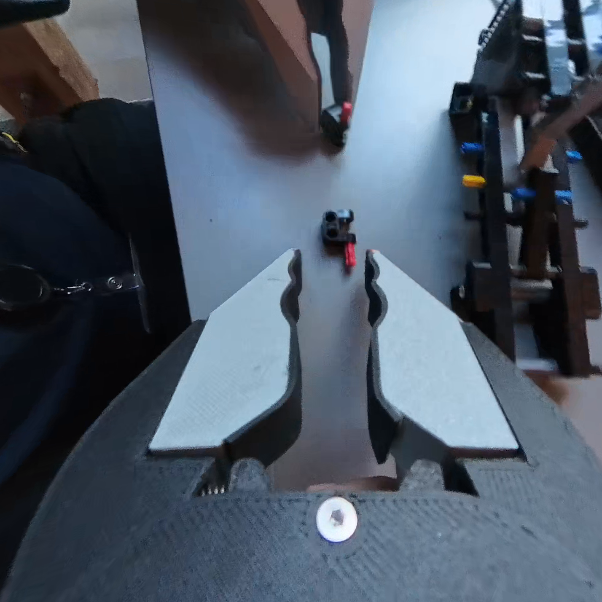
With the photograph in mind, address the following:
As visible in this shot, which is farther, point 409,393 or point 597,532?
point 409,393

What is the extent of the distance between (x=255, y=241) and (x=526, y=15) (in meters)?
0.140

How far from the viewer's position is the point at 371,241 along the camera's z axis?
0.163 m

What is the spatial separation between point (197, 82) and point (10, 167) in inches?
6.78

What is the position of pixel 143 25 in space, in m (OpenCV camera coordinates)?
(-0.086, -0.155, 0.193)

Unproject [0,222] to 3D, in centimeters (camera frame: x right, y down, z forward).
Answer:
(-17.8, -4.9, 22.3)

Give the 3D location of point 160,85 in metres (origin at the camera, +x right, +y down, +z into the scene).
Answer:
(-0.072, -0.115, 0.183)

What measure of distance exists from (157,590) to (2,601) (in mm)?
22

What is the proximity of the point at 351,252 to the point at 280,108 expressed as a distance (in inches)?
3.60

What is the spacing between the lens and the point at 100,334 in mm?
253

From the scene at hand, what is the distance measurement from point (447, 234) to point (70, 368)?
240 mm

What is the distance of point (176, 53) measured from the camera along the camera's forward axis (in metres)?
0.188

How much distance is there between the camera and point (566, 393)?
145 millimetres

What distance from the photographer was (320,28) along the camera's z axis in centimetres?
16.1

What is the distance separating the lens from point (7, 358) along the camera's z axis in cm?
20.8

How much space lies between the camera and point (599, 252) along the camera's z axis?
0.523ft

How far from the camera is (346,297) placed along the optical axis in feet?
0.513

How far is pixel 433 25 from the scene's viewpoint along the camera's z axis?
194mm

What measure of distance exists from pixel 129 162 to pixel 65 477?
0.370 metres
